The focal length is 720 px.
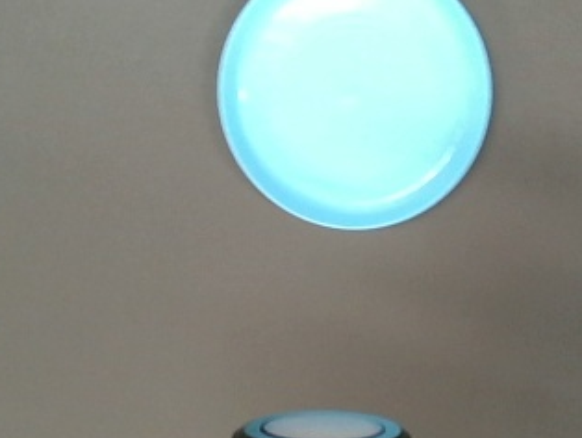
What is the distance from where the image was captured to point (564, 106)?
1.626 ft

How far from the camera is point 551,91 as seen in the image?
0.495 meters

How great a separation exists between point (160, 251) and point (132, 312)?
57 millimetres

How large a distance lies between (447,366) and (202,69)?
289 millimetres

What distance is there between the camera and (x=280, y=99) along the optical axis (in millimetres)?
520

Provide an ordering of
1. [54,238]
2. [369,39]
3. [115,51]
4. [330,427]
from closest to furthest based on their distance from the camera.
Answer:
[330,427], [369,39], [115,51], [54,238]

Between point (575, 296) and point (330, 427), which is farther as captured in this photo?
point (575, 296)

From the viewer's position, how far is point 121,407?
0.602m

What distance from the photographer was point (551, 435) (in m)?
0.553

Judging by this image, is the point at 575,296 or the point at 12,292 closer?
the point at 575,296

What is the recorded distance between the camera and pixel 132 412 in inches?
23.67

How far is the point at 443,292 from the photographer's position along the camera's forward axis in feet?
1.767

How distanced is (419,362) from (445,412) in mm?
49

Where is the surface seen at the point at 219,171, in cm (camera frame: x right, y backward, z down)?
(-5.1, -54.4, -3.4)

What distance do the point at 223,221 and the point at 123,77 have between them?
12.5 cm

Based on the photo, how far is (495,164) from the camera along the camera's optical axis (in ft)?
1.679

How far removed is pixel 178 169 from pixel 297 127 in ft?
0.314

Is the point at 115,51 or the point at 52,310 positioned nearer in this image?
the point at 115,51

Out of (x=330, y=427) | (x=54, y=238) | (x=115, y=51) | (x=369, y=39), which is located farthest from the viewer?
(x=54, y=238)

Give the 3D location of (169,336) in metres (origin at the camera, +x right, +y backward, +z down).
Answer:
(-0.096, -0.580, 0.094)

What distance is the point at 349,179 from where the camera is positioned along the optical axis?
0.525 meters

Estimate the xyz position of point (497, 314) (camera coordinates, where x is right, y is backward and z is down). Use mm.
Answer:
(159, -537, 73)

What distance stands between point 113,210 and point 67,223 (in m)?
0.039
